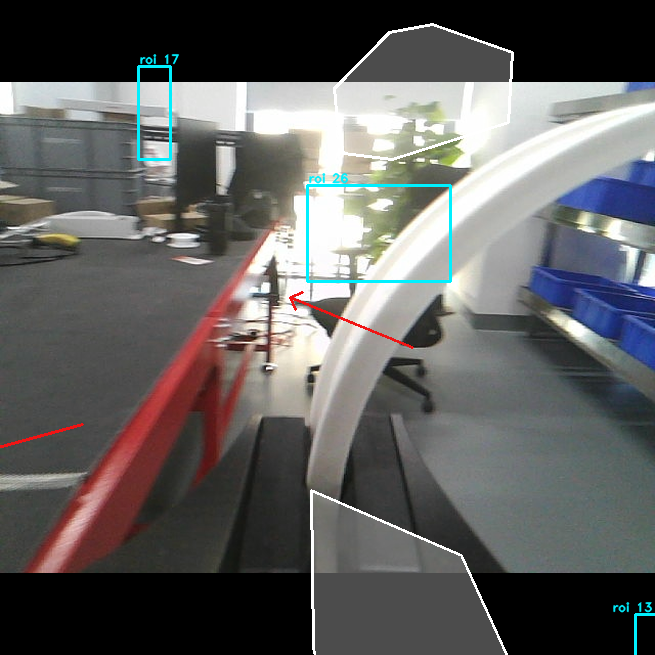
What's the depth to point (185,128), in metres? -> 1.82
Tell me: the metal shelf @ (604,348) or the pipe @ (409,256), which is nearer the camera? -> pipe
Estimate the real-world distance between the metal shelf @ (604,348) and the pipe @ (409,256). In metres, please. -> 2.53
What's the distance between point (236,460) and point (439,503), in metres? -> 0.04
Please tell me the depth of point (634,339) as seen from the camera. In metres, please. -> 2.13
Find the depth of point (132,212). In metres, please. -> 2.39
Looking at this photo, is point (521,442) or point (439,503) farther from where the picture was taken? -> point (521,442)
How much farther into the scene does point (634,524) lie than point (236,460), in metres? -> 1.61
